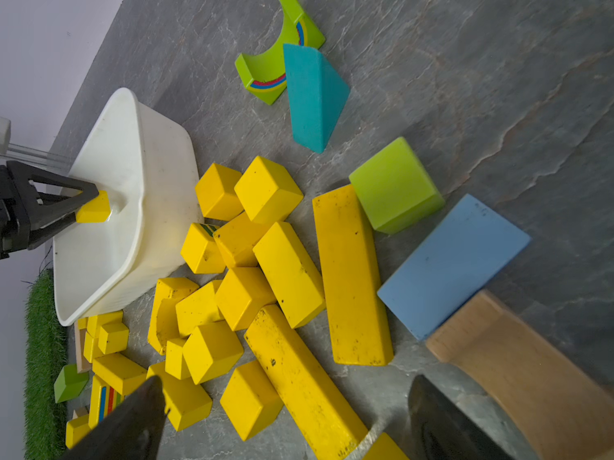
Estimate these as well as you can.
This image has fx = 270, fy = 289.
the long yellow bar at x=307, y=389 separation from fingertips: 0.077 m.
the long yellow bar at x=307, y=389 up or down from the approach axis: Down.
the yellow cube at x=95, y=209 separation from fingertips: 0.317 m.
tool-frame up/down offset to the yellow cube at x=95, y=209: Down 0.025 m.
